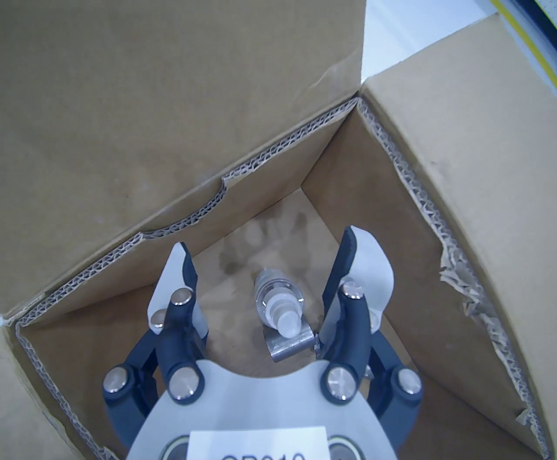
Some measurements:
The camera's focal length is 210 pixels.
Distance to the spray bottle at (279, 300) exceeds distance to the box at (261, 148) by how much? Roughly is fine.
The distance from the camera to the spray bottle at (279, 300) exceeds that to the box at (261, 148) by 32 mm.
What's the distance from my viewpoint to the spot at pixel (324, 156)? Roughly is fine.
The spot at pixel (324, 156) is at a depth of 180 mm.
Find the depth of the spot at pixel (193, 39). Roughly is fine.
In this image, the depth of the spot at pixel (193, 39) is roughly 63 mm.
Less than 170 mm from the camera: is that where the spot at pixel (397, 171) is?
Yes.
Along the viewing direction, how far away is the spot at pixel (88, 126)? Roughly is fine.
From the lens, the spot at pixel (88, 126) is about 67 mm away.
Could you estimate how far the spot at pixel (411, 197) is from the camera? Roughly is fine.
The distance from the camera to the spot at pixel (411, 197) is 122 mm.
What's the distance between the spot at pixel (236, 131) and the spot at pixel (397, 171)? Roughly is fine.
The distance of the spot at pixel (236, 131) from the spot at pixel (397, 171) is about 95 mm.
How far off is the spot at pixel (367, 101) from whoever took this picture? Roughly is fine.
From the viewpoint of this photo, the spot at pixel (367, 101) is 117 mm away.
